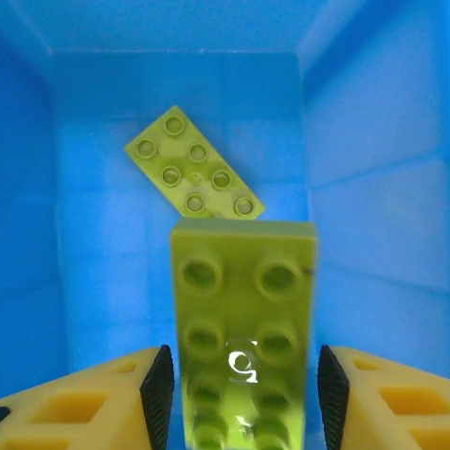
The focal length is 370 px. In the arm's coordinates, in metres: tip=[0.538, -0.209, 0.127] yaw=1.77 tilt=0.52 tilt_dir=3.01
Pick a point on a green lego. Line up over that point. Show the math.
Green lego: pixel (243, 275)
Spot straight below the gripper: (245, 365)
Offset right in the picture ≈ -0.002 m
Offset up in the picture ≈ 0.024 m
Picture right, in the arm's axes = (cos(yaw), sin(yaw)) = (cos(1.77), sin(1.77)) = (-0.198, 0.980)
Picture up, in the arm's axes = (-sin(yaw), cos(yaw)) = (-0.980, -0.198)
Move = offset right × picture right + offset up × picture up = -0.002 × (-0.198, 0.980) + 0.024 × (-0.980, -0.198) = (-0.023, -0.007) m
New position = tip + move = (0.538, -0.209) + (-0.023, -0.007) = (0.515, -0.216) m
Distance to move = √((-0.023)² + (-0.007)²) = 0.024 m
Lined up before moving (within 0.02 m)? 0.024 ≥ 0.02, so no
